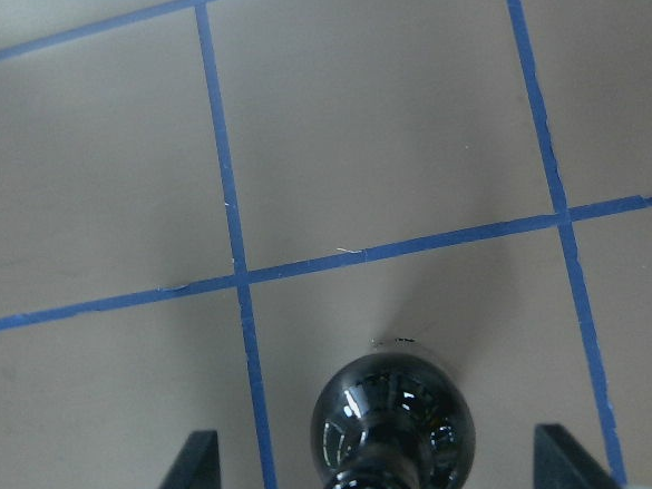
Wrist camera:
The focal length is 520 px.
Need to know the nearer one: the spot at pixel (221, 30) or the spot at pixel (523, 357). spot at pixel (523, 357)
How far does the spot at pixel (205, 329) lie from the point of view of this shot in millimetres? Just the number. 403
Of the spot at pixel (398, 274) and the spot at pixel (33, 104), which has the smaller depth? spot at pixel (398, 274)
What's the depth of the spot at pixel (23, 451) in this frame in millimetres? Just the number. 420
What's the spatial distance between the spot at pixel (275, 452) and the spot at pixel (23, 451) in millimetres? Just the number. 211
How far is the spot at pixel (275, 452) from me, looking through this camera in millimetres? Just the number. 383
